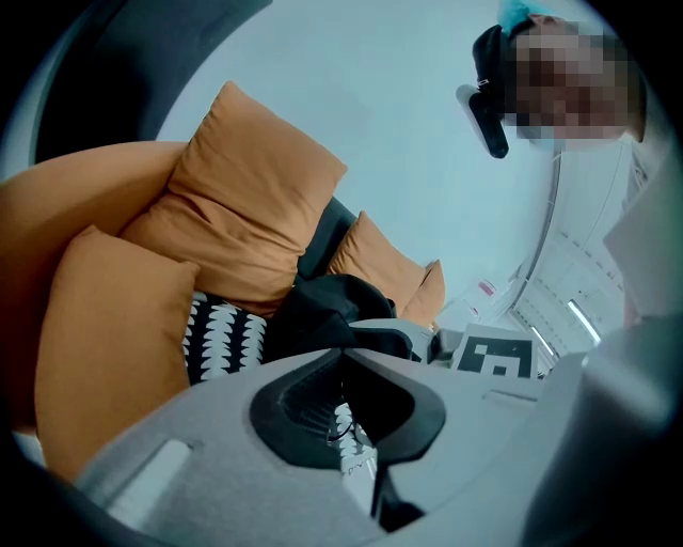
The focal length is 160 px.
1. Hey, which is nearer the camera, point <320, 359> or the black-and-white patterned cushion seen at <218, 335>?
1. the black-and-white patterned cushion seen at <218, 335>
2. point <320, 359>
2.
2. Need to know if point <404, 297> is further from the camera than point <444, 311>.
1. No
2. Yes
1.
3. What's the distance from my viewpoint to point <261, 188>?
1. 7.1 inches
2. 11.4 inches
2.
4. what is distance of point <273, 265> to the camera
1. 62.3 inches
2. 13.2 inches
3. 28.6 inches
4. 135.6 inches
2.
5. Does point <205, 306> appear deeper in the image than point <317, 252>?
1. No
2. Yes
1.
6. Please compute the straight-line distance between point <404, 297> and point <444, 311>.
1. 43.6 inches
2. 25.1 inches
1.
